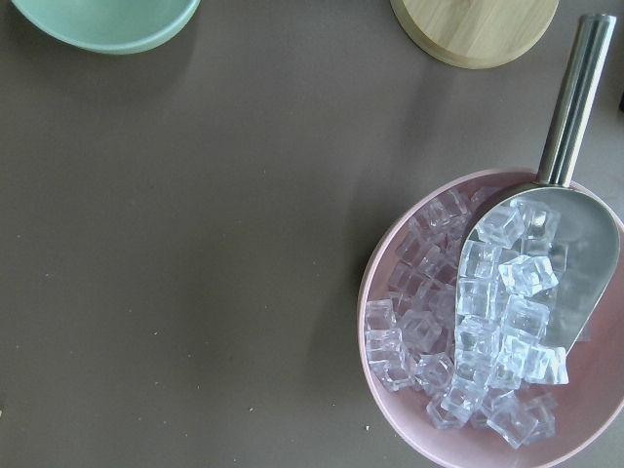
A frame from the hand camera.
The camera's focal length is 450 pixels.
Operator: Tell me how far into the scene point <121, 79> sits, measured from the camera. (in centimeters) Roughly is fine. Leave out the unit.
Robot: 34
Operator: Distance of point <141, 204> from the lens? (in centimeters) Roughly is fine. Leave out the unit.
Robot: 35
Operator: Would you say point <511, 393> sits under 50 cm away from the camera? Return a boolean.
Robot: true
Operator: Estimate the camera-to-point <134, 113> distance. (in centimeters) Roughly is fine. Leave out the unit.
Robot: 34
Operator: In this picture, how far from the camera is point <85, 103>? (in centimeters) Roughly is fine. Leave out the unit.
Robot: 34
